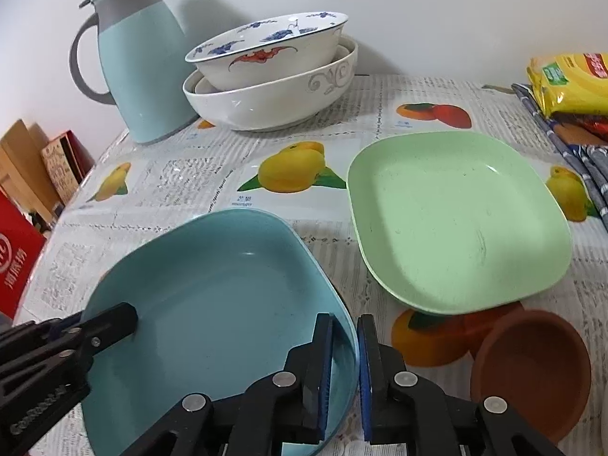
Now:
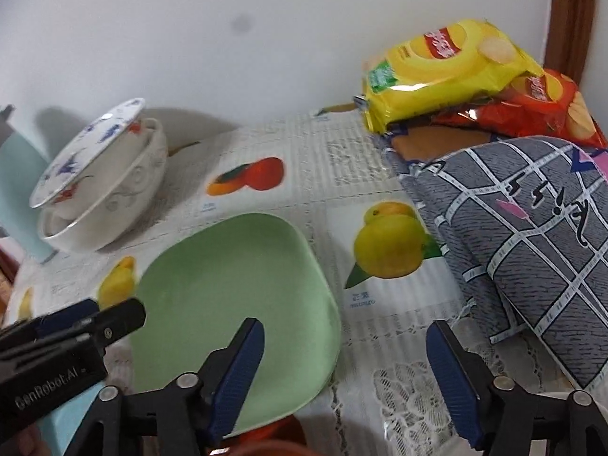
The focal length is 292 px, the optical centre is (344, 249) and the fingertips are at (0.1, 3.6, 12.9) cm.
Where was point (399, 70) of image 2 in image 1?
[568, 74]
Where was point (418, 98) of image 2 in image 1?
[580, 100]
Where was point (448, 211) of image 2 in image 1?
out of view
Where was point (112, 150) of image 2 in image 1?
[323, 36]
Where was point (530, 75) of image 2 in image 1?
out of view
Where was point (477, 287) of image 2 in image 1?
out of view
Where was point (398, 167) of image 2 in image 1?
[561, 146]
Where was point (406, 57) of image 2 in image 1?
[570, 66]
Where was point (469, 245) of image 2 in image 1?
out of view
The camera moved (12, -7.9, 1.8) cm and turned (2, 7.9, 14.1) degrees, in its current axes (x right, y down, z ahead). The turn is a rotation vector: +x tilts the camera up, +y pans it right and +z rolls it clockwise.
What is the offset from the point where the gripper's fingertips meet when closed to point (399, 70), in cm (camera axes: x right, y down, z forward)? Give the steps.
Same point in image 1: (568, 74)
Lens distortion: too large to triangulate
Estimated depth: about 23.8 cm
Right of the camera: about 5.3 cm
Down from the camera: about -17.2 cm
From the fingertips = (right, down, depth) - fingertips = (5.3, -17.2, 23.8) - (0.1, 3.6, 12.9) = (5.2, -20.8, 10.9) cm
Between the fingers? no
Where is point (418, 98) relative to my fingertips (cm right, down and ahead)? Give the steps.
Same point in image 1: (580, 100)
Lens distortion: too large to triangulate
Estimated depth: about 23.5 cm
Right of the camera: about 6.8 cm
Down from the camera: about -13.7 cm
From the fingertips = (right, down, depth) - fingertips = (6.8, -13.7, 23.5) - (0.1, 3.6, 12.9) = (6.7, -17.3, 10.6) cm
Between the fingers? no
